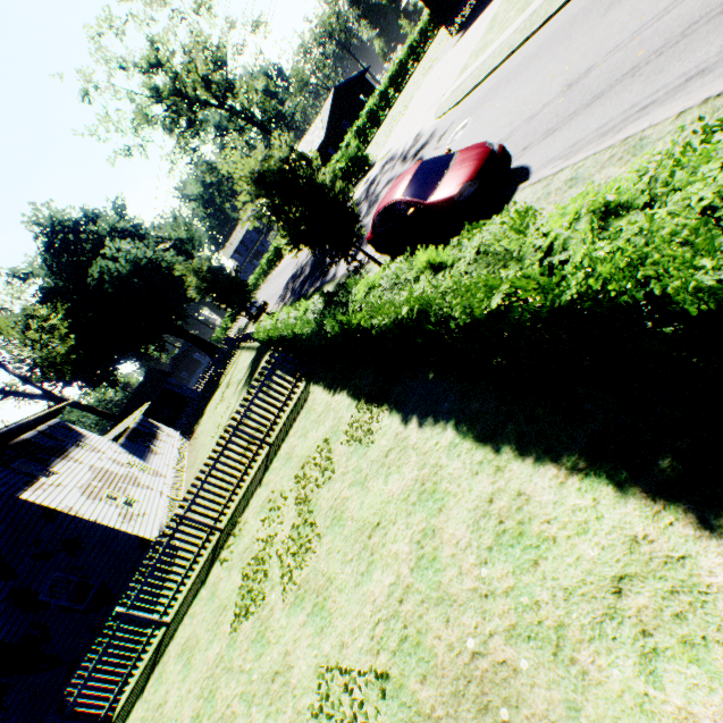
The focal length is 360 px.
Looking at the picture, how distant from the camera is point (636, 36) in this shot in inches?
281

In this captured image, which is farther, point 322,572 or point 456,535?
point 322,572

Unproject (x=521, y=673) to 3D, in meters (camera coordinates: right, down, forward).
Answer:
(1.42, 2.76, 3.21)

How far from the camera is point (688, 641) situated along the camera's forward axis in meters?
2.52

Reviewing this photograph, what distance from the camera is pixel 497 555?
3950 millimetres

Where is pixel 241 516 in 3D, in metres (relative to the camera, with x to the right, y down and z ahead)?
(-3.70, 4.79, 11.20)

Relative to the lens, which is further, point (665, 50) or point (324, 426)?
point (324, 426)

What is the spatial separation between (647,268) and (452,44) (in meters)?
35.6

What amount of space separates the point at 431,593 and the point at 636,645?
7.05ft

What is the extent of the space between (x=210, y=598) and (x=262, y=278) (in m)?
63.7

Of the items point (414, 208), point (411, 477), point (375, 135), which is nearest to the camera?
point (411, 477)

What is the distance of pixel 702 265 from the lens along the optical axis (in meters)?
2.19

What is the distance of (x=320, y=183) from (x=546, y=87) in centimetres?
633

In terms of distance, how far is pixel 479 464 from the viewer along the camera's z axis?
4792 mm

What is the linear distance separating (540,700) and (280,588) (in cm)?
545

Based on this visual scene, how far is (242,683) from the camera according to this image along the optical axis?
6.57 m

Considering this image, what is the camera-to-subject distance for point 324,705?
15.5 ft

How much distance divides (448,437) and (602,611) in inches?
109

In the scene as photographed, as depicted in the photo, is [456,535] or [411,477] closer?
[456,535]

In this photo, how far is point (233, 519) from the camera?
11.7 metres

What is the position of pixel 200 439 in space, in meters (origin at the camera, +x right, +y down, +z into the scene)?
(-12.09, 5.88, 27.30)

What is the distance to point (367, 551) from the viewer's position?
5699mm

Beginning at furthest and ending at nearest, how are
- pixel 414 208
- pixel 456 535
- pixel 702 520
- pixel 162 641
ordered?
pixel 162 641
pixel 414 208
pixel 456 535
pixel 702 520
